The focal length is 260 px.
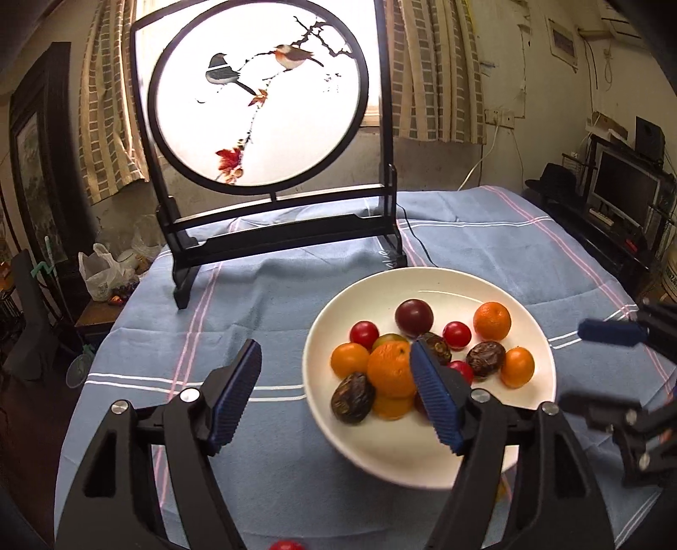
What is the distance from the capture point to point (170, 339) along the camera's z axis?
0.951ft

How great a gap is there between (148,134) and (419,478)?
18.70 inches

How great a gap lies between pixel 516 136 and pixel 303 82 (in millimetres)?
1205

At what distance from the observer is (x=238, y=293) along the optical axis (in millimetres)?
354

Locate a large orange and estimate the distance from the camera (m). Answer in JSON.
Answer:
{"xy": [390, 368], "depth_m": 0.178}

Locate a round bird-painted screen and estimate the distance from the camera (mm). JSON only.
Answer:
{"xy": [257, 98], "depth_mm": 265}

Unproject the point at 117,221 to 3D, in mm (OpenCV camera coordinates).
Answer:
(-1122, -295, 970)

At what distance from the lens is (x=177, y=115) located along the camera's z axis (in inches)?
9.60

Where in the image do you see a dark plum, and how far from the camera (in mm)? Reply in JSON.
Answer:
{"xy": [413, 314], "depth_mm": 250}

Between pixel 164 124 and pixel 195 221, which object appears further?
pixel 195 221

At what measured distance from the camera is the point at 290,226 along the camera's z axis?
38.7 centimetres

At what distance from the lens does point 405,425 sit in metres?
0.192

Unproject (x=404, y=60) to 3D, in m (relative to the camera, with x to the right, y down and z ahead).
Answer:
(0.241, -0.754, 0.642)

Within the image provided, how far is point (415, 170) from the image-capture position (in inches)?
40.18

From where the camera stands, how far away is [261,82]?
0.253m

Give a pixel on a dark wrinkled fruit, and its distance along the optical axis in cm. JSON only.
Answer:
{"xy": [352, 397], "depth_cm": 18.3}

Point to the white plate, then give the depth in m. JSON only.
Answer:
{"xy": [423, 457], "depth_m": 0.165}

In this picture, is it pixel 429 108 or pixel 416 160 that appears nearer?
pixel 429 108

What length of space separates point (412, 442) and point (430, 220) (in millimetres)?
424

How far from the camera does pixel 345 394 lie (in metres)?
0.187

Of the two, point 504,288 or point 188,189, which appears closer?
point 504,288

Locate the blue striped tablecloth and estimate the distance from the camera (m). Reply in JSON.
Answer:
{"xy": [254, 305], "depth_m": 0.327}

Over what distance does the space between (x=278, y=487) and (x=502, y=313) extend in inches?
10.62
